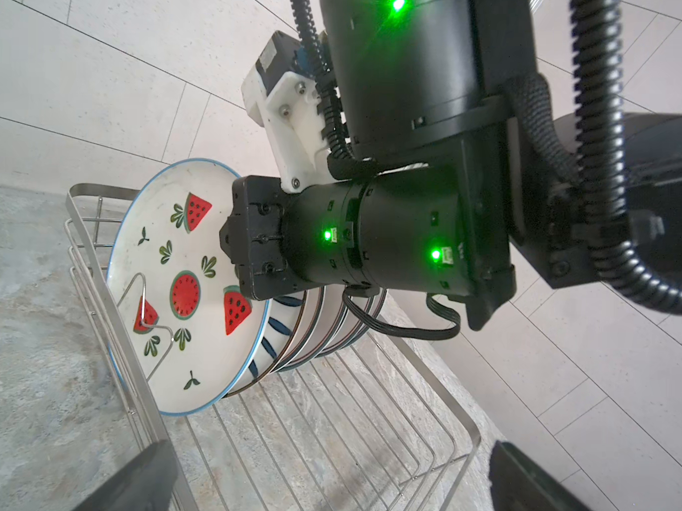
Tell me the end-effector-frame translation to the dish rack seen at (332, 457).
0.2 in to the right, 10.6 in down and 7.7 in forward
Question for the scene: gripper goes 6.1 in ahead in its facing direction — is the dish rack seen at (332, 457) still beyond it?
yes
